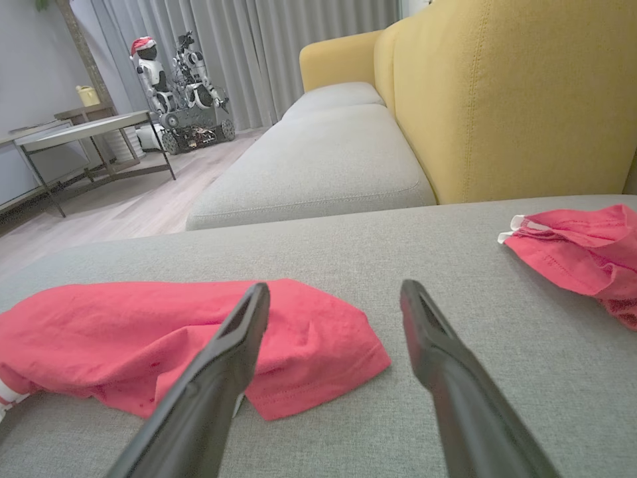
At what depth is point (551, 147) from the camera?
1.752ft

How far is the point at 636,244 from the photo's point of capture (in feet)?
0.681

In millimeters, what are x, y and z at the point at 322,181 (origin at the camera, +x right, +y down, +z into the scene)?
(8, -124, 724)

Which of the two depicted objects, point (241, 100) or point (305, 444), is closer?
point (305, 444)

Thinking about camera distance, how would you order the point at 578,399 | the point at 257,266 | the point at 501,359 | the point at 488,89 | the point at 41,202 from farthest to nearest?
the point at 41,202 → the point at 488,89 → the point at 257,266 → the point at 501,359 → the point at 578,399

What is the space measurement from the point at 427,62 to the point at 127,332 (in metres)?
0.780

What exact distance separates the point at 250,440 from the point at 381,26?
155.36 inches

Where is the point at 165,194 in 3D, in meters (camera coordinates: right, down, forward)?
(-0.982, -0.280, 2.155)

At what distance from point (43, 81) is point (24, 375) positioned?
3.506 meters

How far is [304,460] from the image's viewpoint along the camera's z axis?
19.7 centimetres

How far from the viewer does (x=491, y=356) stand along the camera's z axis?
9.09 inches

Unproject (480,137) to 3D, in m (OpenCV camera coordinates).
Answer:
(0.274, -0.172, 0.553)

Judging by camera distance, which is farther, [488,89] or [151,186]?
[151,186]

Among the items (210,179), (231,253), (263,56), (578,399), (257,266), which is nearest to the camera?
(578,399)

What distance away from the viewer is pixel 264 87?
12.211 ft

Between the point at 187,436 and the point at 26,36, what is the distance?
12.528ft

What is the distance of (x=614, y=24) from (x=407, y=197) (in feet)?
1.296

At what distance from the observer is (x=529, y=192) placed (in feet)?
1.881

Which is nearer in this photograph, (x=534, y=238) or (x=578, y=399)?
(x=578, y=399)

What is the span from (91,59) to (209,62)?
1.083 metres

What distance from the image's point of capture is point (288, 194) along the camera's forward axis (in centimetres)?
71.4

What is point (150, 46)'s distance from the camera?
341.7 cm

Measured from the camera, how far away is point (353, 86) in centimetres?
238.8
